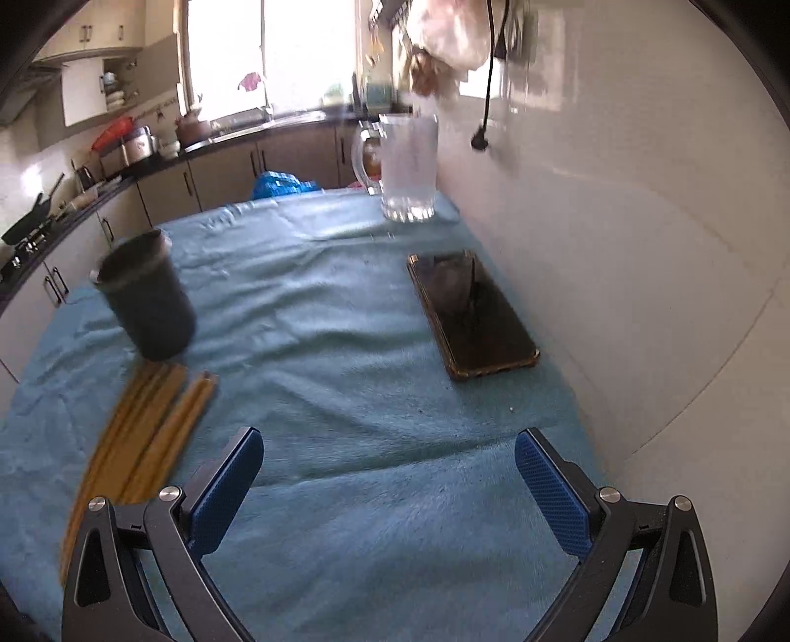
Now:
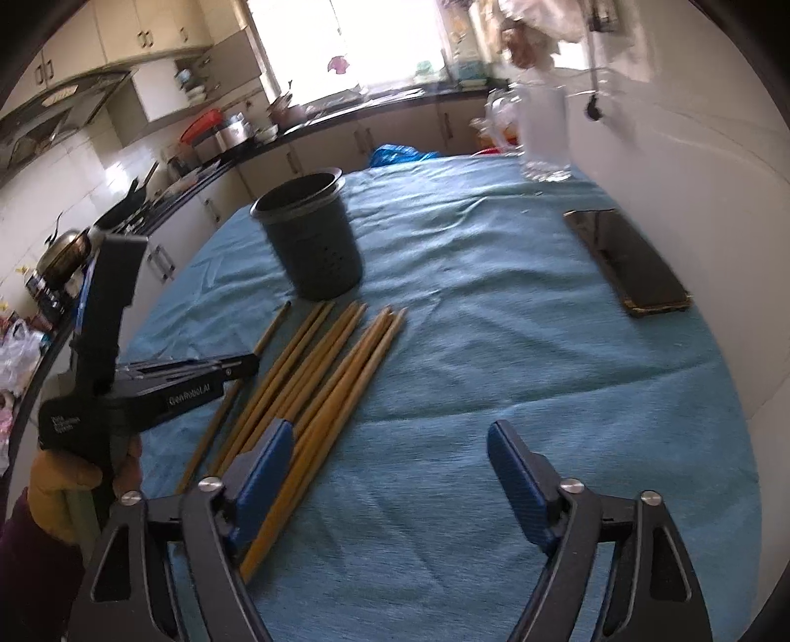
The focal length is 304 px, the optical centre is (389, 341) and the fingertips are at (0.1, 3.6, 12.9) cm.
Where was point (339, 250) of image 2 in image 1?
[164, 314]
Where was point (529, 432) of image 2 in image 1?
[312, 511]
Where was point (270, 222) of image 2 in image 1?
[107, 291]
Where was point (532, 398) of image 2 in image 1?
[319, 475]
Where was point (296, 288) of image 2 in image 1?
[137, 346]
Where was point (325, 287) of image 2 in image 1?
[158, 348]
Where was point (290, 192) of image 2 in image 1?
[120, 260]
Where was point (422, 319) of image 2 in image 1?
[231, 387]
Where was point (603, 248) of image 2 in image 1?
[440, 299]
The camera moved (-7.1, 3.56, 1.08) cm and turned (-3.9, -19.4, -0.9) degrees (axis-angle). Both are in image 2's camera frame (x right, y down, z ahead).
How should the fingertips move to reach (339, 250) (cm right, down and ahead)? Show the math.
In image 1: (164, 314)
Lens distortion: significant, but it mostly cancels in the depth
Without the rotation = (164, 314) rotated by (3.9, 19.4, 0.9) degrees = (295, 297)
Disparity in y = 297 - 250 = 47 px
Pixels from centre = 297 - 341 = -44 px
Depth = (focal length * move down - pixels from centre * move ahead) / disparity = (304 * 3.56 - (-44) * 1.08) / 47 = (1082.24 - (-47.52)) / 47 = 1129.76 / 47 = 24.0 cm
Right of the camera ~ -4.1 cm
Down from the camera ~ -7.5 cm
Offset = (right, down, depth) - fingertips = (-4.1, -7.5, 24.0) - (0.1, 3.6, 12.9) = (-4.2, -11.1, 11.1) cm
Would closing now pinch that exact spot? no
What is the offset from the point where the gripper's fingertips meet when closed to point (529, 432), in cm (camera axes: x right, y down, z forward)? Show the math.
In image 1: (312, 511)
Lens distortion: too large to triangulate
Depth by eye ~ 15.4 cm
Right of the camera ~ 8.0 cm
Down from the camera ~ 5.2 cm
Offset = (right, down, depth) - fingertips = (8.0, 5.2, 15.4) - (0.1, 3.6, 12.9) = (7.9, 1.6, 2.5) cm
Would closing now pinch that exact spot? no
